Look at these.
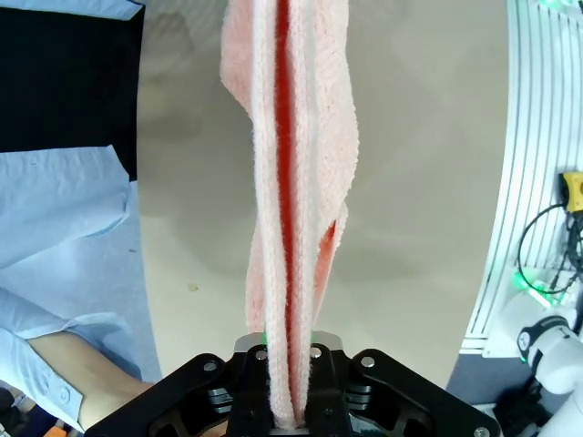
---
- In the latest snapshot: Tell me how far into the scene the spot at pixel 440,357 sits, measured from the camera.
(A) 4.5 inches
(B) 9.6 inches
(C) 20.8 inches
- C
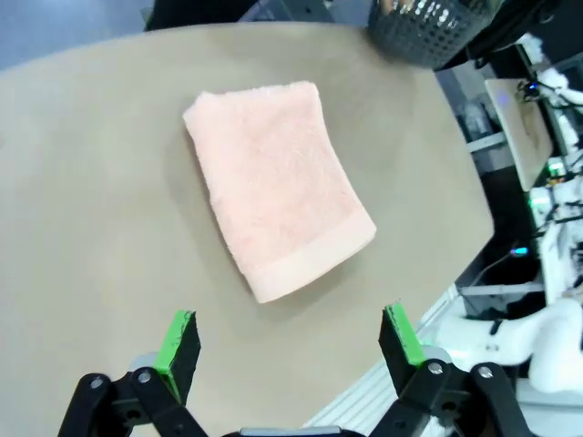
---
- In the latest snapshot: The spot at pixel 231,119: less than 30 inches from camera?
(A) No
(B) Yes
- B
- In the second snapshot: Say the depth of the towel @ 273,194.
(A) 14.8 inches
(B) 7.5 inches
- A
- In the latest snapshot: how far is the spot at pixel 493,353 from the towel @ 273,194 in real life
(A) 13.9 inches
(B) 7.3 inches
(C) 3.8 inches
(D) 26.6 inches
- D
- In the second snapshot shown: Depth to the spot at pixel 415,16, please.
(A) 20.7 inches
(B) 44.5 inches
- A
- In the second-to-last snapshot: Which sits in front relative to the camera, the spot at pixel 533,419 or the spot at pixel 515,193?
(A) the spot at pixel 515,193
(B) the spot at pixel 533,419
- A
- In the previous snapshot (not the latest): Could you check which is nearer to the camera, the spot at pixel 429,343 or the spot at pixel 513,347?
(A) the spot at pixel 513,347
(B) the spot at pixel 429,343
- B
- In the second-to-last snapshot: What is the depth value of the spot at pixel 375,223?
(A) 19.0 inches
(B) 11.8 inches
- A
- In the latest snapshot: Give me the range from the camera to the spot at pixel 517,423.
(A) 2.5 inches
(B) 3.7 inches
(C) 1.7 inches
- A
